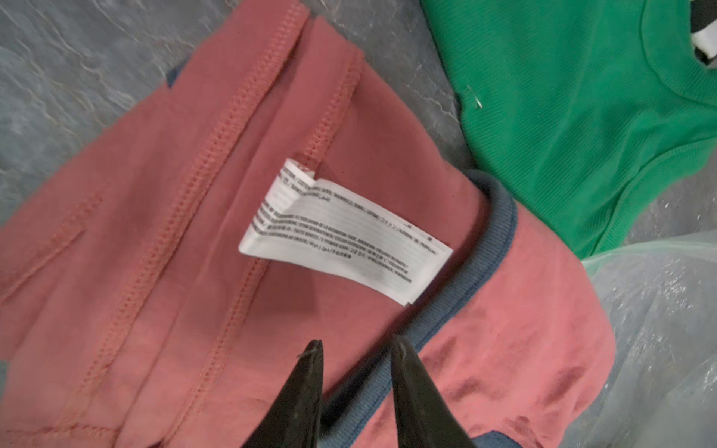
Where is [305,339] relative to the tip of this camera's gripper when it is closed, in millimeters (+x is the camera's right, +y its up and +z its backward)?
(-21, 4, -8)

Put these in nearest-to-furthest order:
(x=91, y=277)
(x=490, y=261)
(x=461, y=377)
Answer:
(x=91, y=277)
(x=490, y=261)
(x=461, y=377)

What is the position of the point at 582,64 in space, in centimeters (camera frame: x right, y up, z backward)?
(12.3, 7.9, -13.7)

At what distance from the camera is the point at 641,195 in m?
0.167

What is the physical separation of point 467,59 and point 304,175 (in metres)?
0.096

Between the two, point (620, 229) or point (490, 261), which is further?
point (620, 229)

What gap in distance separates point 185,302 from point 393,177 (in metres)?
0.087

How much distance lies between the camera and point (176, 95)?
0.269ft

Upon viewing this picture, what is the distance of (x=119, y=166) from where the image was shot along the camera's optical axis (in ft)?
0.263

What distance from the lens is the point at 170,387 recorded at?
9.1 cm

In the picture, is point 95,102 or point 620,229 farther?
point 620,229

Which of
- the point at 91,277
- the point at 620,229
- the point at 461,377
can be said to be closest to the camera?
the point at 91,277

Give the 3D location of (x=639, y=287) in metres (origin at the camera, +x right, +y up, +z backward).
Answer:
(0.238, -0.055, -0.211)

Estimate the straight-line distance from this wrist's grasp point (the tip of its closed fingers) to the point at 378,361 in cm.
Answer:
2.4

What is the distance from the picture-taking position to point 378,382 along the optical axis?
0.367 feet

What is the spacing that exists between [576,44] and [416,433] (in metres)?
0.188

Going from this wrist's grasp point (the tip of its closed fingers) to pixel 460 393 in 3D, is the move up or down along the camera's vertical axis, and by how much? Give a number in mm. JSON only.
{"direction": "down", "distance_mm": 35}

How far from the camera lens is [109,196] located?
79 mm

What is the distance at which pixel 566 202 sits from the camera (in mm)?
144

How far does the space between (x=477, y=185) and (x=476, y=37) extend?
0.065m

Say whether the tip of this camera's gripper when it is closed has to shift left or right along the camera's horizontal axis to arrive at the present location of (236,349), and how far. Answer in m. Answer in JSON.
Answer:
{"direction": "left", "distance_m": 0.046}

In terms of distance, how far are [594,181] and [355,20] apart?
15.8 centimetres

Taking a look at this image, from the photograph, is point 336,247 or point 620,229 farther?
point 620,229

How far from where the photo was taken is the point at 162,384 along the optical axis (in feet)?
0.296

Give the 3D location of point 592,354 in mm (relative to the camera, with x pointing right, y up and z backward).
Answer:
(137, -75, -146)

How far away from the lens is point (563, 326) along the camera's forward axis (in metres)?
0.136

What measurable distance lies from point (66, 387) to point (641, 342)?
38.6 cm
